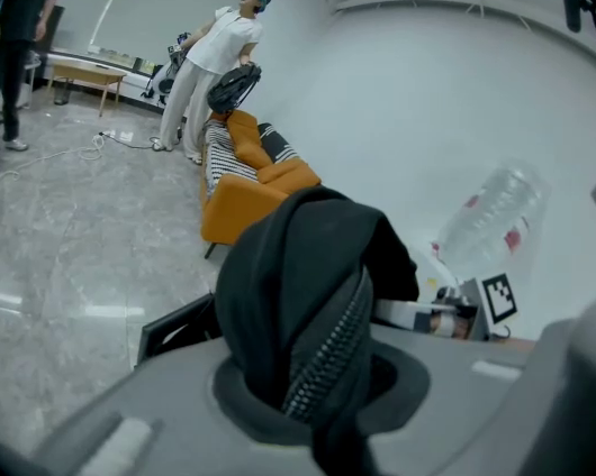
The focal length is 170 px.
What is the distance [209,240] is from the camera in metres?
0.83

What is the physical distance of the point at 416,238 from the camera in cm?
70.2

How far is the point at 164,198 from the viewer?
100.8cm

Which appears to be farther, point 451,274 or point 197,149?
point 197,149

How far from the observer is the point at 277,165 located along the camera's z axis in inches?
45.25

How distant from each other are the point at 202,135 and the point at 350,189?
1.51 meters

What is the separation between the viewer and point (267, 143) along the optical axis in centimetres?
160.6

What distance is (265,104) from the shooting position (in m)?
1.98

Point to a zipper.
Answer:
[331, 355]

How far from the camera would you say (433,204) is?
0.66 metres

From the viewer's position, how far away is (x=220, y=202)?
0.69 meters

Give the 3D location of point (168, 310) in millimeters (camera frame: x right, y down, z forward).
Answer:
(-587, 327, 637)

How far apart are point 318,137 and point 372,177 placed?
2.107 feet

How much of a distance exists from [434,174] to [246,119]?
6.080 feet

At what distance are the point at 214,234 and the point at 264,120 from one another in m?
1.85

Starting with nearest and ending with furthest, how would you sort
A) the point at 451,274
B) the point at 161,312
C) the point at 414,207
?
the point at 451,274
the point at 161,312
the point at 414,207

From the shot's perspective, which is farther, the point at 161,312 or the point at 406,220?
the point at 406,220

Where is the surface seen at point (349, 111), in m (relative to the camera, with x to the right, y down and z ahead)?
(0.373, -0.951, 1.060)
